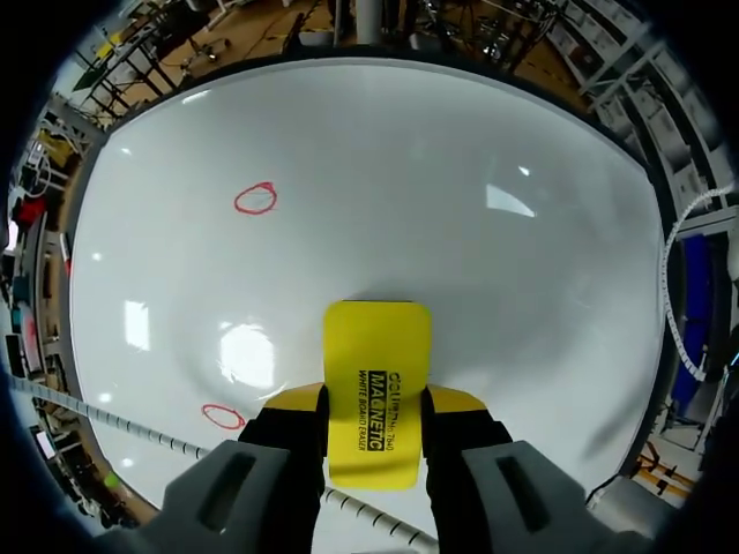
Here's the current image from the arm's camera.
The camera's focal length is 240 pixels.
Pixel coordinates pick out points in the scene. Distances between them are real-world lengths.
distance from point column 319, row 433 to point column 545, row 314 is roughly 16.2cm
distance from point column 389, row 275 to point column 477, row 300 is roughly 5.8cm
distance from point column 327, row 149 to point column 337, row 312 is roughly 11.1cm
Along the camera's viewing axis, point column 540, row 255 is 14.5cm out.
The distance between the camera and point column 327, row 149 comes out to 14.6cm.
The range from the camera to point column 337, row 312 is 11.2cm.
Measured from the camera, point column 545, row 314 sits behind point column 319, row 433 by 6.6cm.
